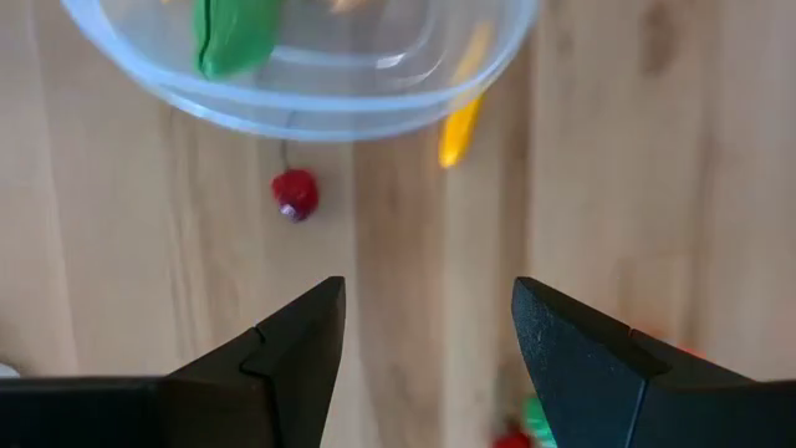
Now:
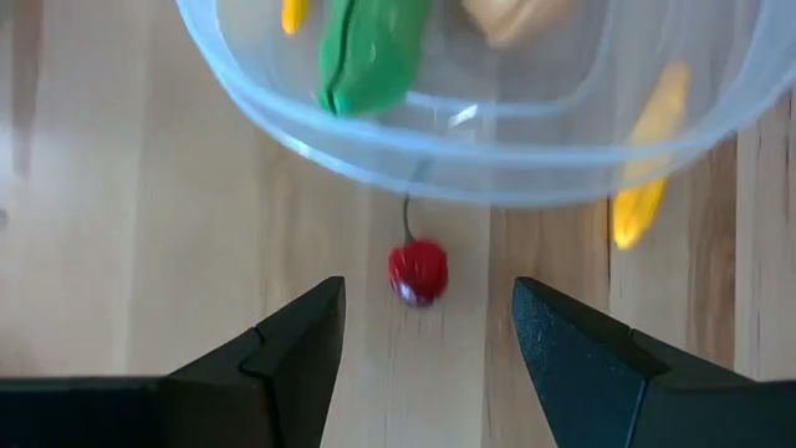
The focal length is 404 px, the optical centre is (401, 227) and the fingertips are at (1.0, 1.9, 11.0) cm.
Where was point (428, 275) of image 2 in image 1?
[303, 195]
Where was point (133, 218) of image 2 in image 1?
[50, 169]
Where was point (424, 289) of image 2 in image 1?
[302, 207]
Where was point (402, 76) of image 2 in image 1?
[262, 39]
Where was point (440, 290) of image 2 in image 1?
[315, 207]
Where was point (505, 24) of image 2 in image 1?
out of view
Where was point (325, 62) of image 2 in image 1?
[195, 32]
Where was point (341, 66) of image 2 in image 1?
[208, 35]
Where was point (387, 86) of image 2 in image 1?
[250, 49]
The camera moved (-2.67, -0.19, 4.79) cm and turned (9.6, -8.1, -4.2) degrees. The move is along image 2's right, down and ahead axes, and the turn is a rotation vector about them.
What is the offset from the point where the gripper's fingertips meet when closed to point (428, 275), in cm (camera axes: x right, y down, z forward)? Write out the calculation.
Match in image 1: (303, 195)
Lens distortion: small
With the camera's turn undone = (303, 195) rotated by (-9.6, 8.1, 4.2) degrees = (362, 258)
Parallax in x = 362 - 428 = -66 px
Pixels from centre = 362 - 401 = -39 px
Depth = (focal length * move right - pixels from centre * move ahead) / parallax = (404 * (-2.67) - (-39) * 4.79) / (-66) = (-1078.68 - (-186.81)) / (-66) = -891.87 / (-66) = 13.5 cm
Right of the camera = (x - centre x) * depth / focal length = (428 - 401) * 13.5 / 404 = 0.9 cm
Down from the camera = (y - centre y) * depth / focal length = (275 - 227) * 13.5 / 404 = 1.6 cm
From the fingertips = (right, down, depth) - fingertips = (0.9, 1.6, 13.5) - (1.0, 1.9, 11.0) = (-0.1, -0.3, 2.5) cm
Between the fingers? no
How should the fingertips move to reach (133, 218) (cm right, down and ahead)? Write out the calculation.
Match in image 1: (50, 169)
Lens distortion: small, but there's too little parallax to triangulate reliably
Estimated depth: about 15.3 cm
Right of the camera: about -10.3 cm
Down from the camera: about -0.3 cm
From the fingertips = (right, down, depth) - fingertips = (-10.3, -0.3, 15.3) - (1.0, 1.9, 11.0) = (-11.3, -2.2, 4.3) cm
Between the fingers? no
